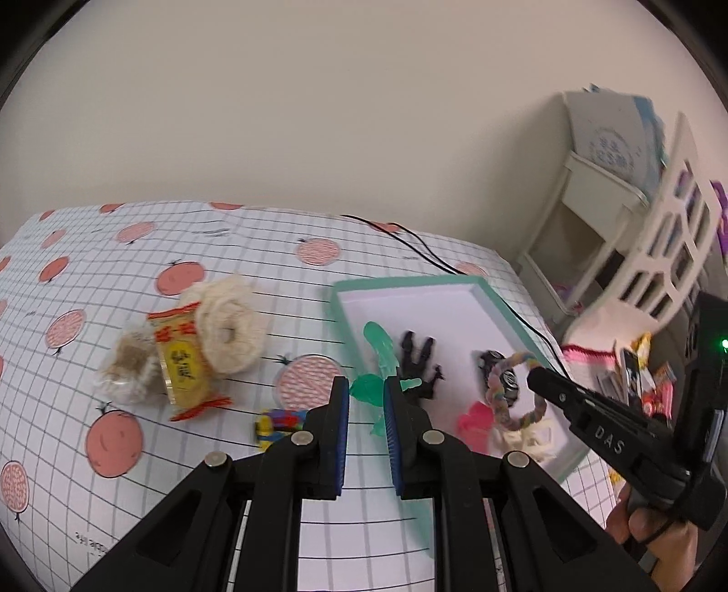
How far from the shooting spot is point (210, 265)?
32.2 centimetres

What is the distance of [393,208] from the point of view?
0.52 meters

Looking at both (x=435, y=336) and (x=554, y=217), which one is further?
(x=554, y=217)

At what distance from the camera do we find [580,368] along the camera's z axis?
352mm

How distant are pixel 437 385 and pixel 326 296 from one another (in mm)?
163

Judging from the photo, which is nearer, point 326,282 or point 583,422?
point 583,422

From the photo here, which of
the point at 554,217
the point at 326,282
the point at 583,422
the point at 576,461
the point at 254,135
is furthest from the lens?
the point at 554,217

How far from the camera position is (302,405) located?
228 mm

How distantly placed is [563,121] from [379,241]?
1.585ft

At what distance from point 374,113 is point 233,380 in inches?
17.94

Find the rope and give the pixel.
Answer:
(494,396)

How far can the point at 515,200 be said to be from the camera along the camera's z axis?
0.51 metres

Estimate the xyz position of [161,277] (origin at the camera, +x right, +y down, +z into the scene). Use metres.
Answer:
(-0.256, -0.046, 0.287)

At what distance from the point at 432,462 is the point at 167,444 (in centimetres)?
21.1

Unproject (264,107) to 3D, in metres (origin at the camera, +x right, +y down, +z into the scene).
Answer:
(-0.169, -0.355, 0.363)

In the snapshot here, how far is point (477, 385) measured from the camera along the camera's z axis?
280 millimetres

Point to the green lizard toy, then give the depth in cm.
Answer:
(368, 389), 13.6 cm

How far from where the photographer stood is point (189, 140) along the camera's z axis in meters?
0.38

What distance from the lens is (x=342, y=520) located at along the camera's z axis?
165 mm
